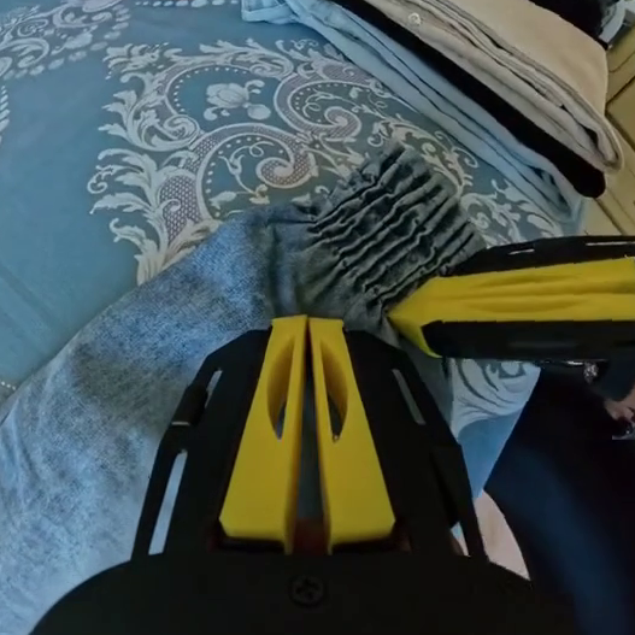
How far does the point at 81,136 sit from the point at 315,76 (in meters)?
0.267

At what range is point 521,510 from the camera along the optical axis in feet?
1.045

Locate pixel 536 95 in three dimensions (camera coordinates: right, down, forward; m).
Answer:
(0.228, -0.233, 0.266)

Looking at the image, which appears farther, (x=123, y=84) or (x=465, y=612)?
(x=123, y=84)

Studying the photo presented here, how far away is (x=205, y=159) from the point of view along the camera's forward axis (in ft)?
0.931

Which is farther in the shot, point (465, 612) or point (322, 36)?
point (322, 36)

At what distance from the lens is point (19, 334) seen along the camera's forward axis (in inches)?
8.33

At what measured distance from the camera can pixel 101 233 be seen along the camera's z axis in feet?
0.813

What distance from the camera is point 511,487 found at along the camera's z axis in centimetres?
32.7

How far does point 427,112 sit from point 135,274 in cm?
36.3

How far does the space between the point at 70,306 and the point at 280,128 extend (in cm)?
25.4

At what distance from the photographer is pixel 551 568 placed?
0.886 ft

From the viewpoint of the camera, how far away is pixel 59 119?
0.884 ft

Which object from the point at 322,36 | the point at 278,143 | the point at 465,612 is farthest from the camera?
the point at 322,36

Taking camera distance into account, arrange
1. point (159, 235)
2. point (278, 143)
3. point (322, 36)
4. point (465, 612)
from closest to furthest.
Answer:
point (465, 612)
point (159, 235)
point (278, 143)
point (322, 36)

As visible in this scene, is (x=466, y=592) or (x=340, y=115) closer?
(x=466, y=592)

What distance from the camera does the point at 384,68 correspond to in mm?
346

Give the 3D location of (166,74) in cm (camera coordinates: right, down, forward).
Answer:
(-16.9, -28.1, 30.6)

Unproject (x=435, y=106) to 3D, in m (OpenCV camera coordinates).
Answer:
(0.143, -0.255, 0.351)

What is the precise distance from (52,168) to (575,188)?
0.574 m

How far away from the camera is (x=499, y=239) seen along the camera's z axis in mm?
319

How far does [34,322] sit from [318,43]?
1.497 feet

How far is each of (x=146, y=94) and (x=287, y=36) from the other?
0.673 feet
